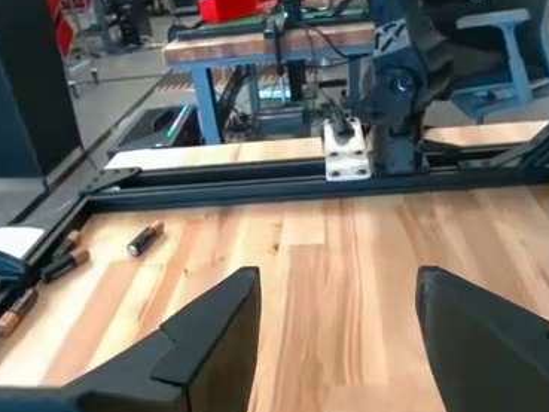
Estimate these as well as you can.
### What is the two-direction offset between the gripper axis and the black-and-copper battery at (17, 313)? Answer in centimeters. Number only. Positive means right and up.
[-25.5, -17.0]

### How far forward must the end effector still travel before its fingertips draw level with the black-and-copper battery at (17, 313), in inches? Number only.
10.1

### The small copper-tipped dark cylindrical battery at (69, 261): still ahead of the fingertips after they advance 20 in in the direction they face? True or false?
false

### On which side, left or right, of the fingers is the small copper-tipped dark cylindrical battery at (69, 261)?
left

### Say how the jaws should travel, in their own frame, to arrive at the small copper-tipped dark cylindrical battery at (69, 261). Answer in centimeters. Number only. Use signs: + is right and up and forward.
[-24.0, -15.5, 32.6]

